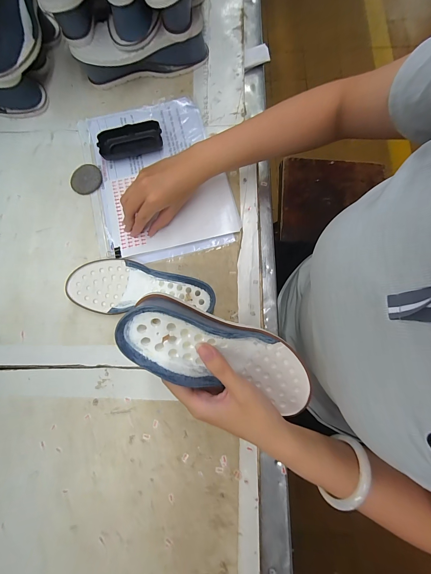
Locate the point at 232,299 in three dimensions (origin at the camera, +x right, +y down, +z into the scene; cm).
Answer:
(2.7, 2.0, 40.3)

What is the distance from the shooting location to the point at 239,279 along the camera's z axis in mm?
410

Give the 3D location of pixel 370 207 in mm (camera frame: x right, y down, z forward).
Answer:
(137, -71, 224)

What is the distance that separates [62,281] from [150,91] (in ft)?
1.32

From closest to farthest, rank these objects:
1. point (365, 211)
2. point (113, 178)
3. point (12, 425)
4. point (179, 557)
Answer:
point (365, 211), point (179, 557), point (12, 425), point (113, 178)

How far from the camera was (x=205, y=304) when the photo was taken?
35.2 cm

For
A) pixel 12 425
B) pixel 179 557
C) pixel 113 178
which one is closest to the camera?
pixel 179 557

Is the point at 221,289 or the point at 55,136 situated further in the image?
the point at 55,136

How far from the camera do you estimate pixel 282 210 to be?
707mm

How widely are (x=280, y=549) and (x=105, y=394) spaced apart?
1.091ft

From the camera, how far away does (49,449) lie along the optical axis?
369 mm

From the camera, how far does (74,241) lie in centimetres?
43.5

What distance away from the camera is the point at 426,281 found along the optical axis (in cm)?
17.4

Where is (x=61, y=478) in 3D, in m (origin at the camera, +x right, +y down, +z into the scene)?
(-0.219, 0.273, 0.360)

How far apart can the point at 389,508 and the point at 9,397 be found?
513 mm

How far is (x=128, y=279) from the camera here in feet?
1.34

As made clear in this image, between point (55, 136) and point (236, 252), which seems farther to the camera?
point (55, 136)

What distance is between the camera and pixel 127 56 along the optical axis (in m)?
0.43

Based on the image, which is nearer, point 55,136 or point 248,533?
point 248,533

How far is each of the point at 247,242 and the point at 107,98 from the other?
40.5cm

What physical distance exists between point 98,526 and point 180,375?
29.4 cm

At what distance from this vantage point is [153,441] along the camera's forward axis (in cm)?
36.8

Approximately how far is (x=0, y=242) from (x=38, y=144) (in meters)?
0.20
